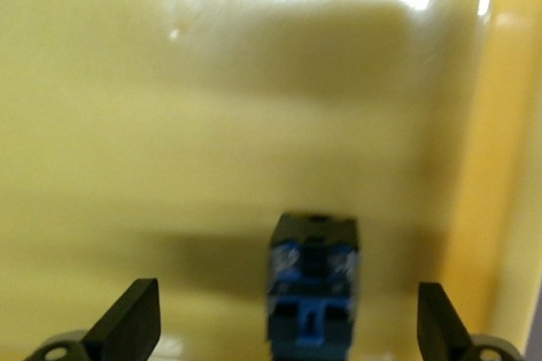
> What translation, sideways and vertical only, points the jaws at the yellow tray located at (206, 44)? Report lengths in cm. No need to be exact.
left by 3 centimeters / up by 9 centimeters
